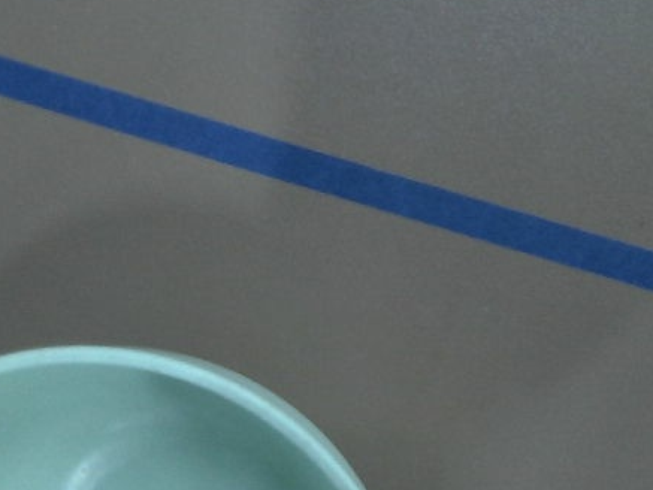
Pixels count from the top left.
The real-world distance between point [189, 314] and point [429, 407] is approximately 7 centimeters.
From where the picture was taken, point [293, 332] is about 19 centimeters away.
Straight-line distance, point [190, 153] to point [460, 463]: 11 centimeters.
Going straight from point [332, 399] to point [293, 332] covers 2 centimeters.
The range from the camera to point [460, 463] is 19 centimeters.
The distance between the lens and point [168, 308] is 19 centimeters.
